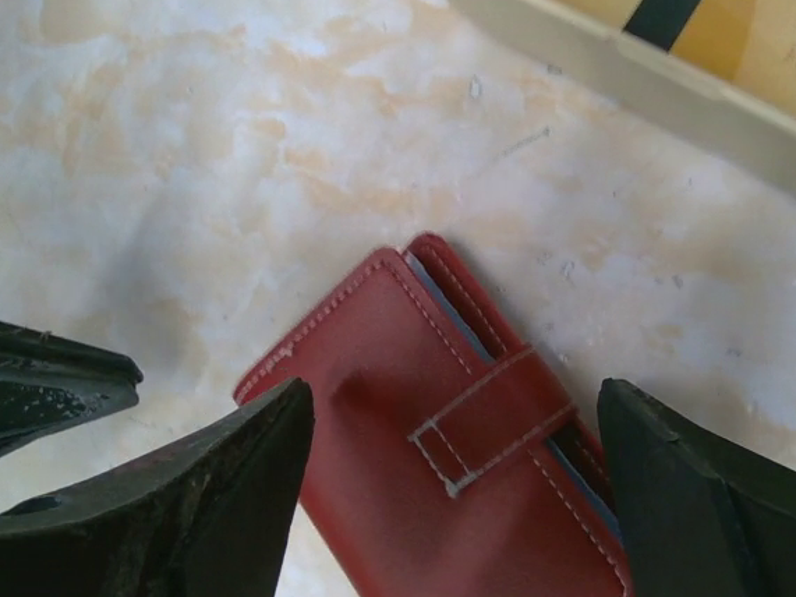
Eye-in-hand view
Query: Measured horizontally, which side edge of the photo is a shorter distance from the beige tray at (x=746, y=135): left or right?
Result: right
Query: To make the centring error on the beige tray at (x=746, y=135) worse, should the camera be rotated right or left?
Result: left
